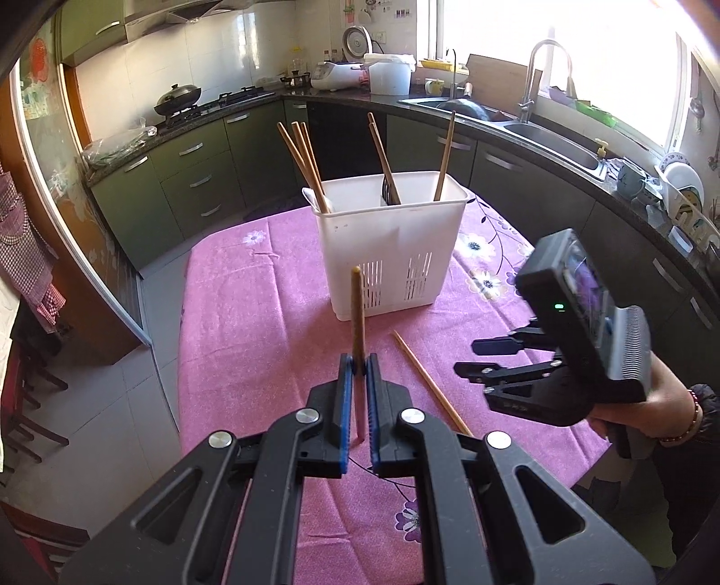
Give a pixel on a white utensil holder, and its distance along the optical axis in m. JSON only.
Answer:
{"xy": [387, 243], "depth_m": 0.251}

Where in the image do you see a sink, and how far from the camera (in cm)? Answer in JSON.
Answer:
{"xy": [554, 140], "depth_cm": 77.1}

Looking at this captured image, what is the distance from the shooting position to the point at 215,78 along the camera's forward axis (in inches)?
52.62

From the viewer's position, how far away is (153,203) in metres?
1.229

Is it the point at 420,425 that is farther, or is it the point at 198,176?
the point at 198,176

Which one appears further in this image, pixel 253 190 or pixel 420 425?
pixel 253 190

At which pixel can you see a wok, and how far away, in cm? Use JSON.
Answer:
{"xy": [178, 97], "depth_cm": 102.4}

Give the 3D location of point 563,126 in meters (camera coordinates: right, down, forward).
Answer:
(0.901, -0.734, 0.784)

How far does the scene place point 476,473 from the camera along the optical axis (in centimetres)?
6.3

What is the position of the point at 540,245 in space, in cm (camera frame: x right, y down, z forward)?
(12.8, -3.4, 16.1)

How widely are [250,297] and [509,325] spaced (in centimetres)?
35.3

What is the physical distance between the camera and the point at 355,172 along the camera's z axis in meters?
1.283

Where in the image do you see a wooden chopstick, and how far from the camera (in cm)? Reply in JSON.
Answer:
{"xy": [358, 315], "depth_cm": 13.5}

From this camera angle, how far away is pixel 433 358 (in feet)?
0.987

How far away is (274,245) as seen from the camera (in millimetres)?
441

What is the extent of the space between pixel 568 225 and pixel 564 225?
0.015m

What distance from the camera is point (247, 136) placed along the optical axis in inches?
54.64

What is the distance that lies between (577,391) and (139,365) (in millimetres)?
1572

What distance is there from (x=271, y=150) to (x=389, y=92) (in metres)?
0.879

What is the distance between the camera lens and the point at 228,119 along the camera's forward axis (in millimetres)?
1233

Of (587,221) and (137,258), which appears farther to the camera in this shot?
(137,258)
